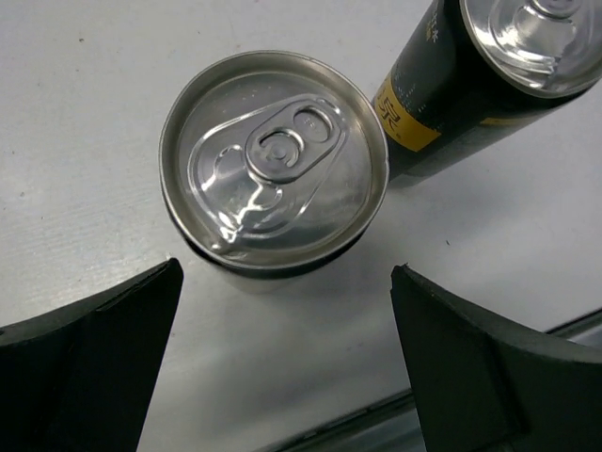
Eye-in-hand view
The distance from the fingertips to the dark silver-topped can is 7.2 centimetres.
